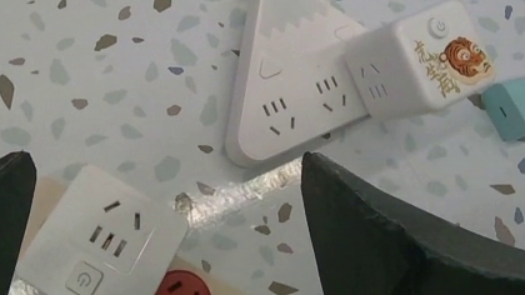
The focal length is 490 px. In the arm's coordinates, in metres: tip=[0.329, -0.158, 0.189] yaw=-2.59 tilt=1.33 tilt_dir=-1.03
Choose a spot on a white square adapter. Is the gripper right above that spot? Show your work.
White square adapter: at (100, 255)
Going straight down, the gripper lands at: (157, 221)
Error right in the image ≈ -0.025 m
Error up in the image ≈ -0.015 m
Image right, in the arm's axes = (cos(yaw), sin(yaw)) = (cos(-2.59), sin(-2.59)) = (-0.852, -0.524)
Image up, in the arm's axes = (-sin(yaw), cos(yaw)) = (0.524, -0.852)
Move = error right · image right + error up · image up = -0.025 · (-0.852, -0.524) + (-0.015) · (0.524, -0.852) = (0.013, 0.026) m
Goal = tip + move = (0.329, -0.158) + (0.013, 0.026) = (0.342, -0.132) m
Length of the move = √(0.013² + 0.026²) = 0.029 m
Lined up (within 0.02 m)? 0.029 ≥ 0.02, so no
